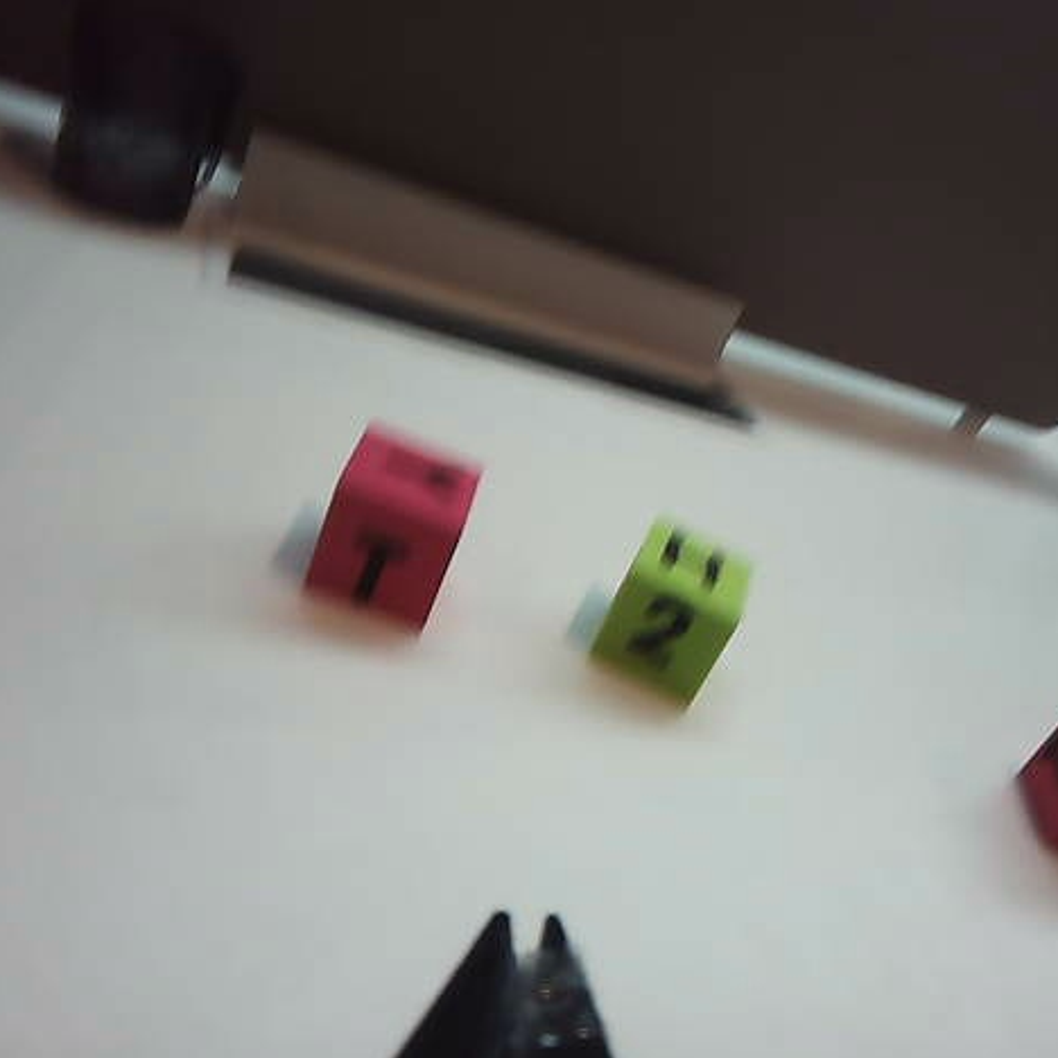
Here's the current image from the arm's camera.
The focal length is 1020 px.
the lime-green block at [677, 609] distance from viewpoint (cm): 42
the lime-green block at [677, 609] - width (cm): 5
